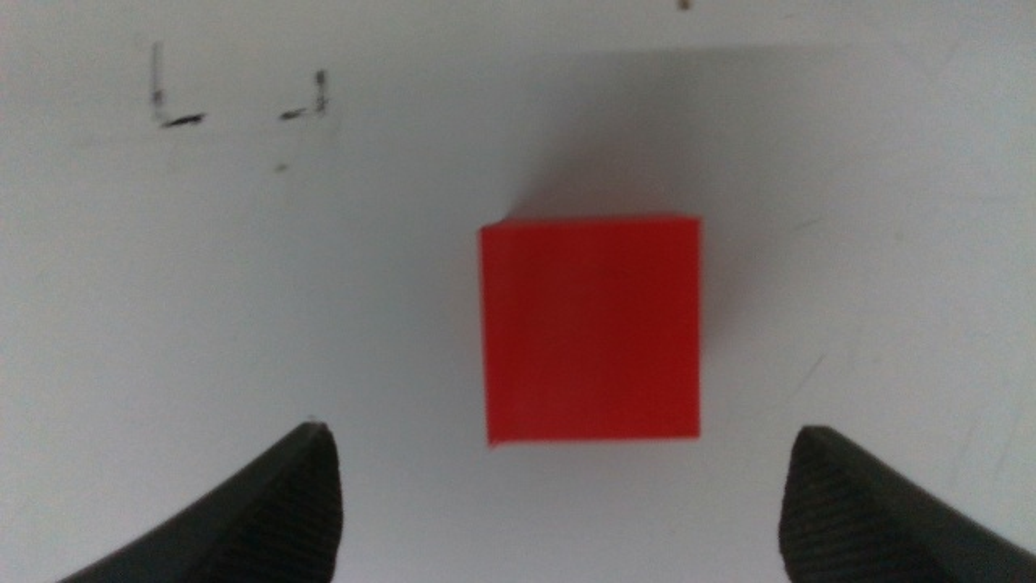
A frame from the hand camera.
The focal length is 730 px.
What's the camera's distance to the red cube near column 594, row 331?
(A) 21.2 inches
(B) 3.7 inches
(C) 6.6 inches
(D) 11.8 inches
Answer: C
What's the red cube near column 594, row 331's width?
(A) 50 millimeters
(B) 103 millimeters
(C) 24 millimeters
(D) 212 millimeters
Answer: A
